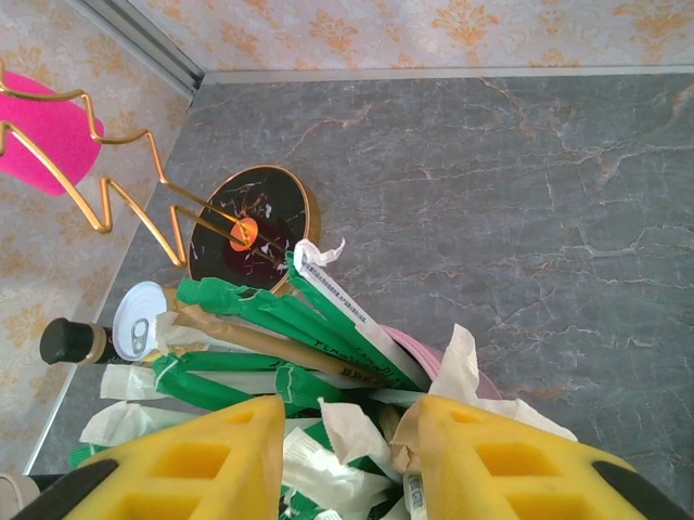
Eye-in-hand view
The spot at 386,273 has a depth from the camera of 36 centimetres.
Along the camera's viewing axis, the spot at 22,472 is 52 centimetres out.
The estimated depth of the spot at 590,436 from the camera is 26 centimetres.
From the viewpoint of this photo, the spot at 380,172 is 40 centimetres away.
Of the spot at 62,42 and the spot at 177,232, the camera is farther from the spot at 62,42.
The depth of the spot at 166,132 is 63 centimetres.
